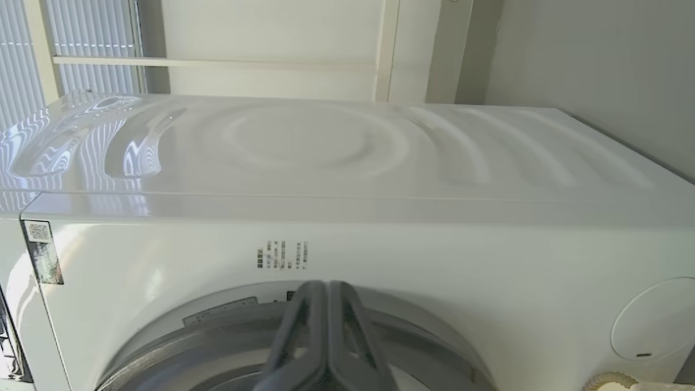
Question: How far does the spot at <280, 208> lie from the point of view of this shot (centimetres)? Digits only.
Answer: 41.2

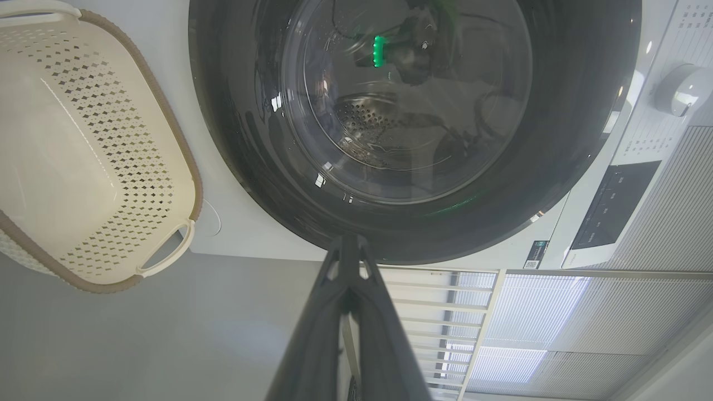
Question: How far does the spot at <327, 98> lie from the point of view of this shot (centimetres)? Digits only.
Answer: 34.2

